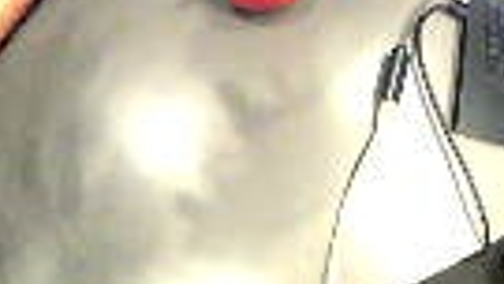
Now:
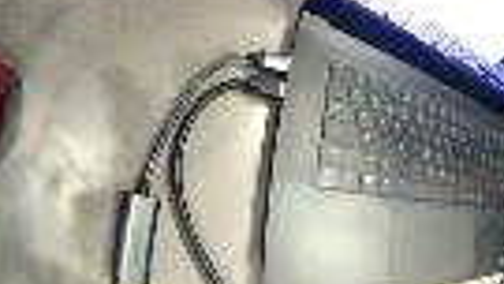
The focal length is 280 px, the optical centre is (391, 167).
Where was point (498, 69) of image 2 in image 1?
out of view
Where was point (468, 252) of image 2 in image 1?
out of view
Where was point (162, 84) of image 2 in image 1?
[403, 1]
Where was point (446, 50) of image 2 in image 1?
out of view
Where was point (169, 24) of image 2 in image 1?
out of view
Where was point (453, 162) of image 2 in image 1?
out of view
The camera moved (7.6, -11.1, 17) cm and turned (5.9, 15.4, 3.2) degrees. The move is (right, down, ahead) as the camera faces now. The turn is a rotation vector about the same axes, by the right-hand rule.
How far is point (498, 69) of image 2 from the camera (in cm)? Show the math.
Match in image 1: out of view, so can't triangulate
Estimated depth ~ 33.4 cm
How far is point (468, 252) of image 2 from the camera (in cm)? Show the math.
Match in image 1: out of view, so can't triangulate
Estimated depth ~ 32.8 cm
